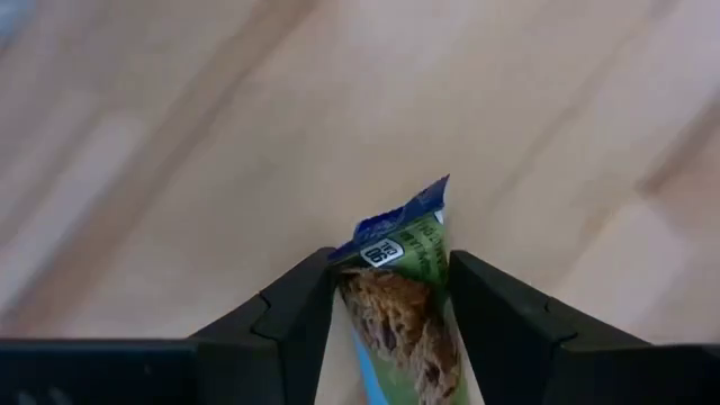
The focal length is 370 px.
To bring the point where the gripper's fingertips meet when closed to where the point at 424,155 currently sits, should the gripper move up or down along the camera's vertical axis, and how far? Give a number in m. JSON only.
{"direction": "up", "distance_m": 0.032}

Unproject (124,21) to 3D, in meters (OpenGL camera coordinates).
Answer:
(-0.050, 0.039, -0.076)

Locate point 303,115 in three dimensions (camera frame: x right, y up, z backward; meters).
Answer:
(-0.015, 0.022, -0.089)

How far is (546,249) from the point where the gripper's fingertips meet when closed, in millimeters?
49

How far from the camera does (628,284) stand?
5.06 inches

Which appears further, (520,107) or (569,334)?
(520,107)

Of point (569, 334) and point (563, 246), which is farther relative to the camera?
point (563, 246)

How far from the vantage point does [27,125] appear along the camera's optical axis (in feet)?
0.252

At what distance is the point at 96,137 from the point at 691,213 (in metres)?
0.182

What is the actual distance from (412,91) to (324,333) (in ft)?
0.214

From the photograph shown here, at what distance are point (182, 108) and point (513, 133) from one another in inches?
3.41

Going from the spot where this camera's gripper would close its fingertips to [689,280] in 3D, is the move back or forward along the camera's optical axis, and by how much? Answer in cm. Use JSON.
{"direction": "forward", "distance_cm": 2.6}

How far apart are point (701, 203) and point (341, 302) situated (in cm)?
13.1

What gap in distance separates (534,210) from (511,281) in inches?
1.46

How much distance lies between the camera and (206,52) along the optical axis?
0.081 meters

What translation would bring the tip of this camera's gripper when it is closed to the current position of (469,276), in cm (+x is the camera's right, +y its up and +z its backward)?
(1.6, 0.2, 2.0)

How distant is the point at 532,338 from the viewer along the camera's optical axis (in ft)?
0.212

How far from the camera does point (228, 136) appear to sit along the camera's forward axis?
0.284 feet

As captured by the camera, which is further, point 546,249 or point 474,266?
point 546,249

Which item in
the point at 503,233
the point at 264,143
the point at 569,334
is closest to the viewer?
the point at 569,334

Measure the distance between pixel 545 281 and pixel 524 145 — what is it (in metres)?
0.047

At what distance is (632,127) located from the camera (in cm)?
11.2

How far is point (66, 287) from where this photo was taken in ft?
0.284

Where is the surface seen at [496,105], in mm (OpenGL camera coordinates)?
(37, 28, -100)

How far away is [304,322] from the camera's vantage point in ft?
0.224

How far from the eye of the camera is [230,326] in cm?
6.1

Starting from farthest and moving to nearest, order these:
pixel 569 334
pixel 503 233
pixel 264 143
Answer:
1. pixel 503 233
2. pixel 264 143
3. pixel 569 334
